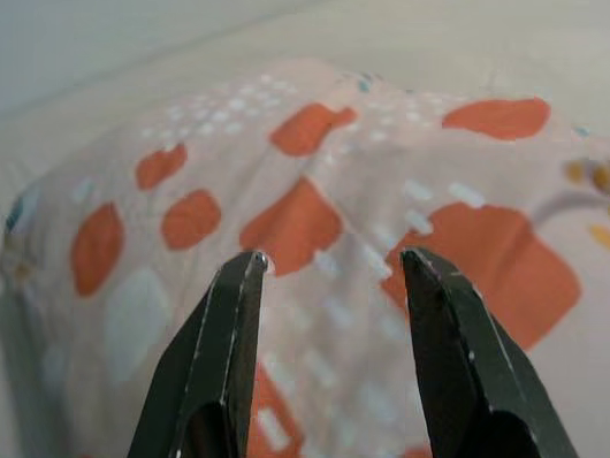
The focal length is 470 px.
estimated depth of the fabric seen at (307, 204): 26.8 cm
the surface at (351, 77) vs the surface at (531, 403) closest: the surface at (531, 403)
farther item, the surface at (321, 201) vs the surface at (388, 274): the surface at (321, 201)
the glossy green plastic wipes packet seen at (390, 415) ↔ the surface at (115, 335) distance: glossy green plastic wipes packet not visible
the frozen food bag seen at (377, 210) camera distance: not in frame
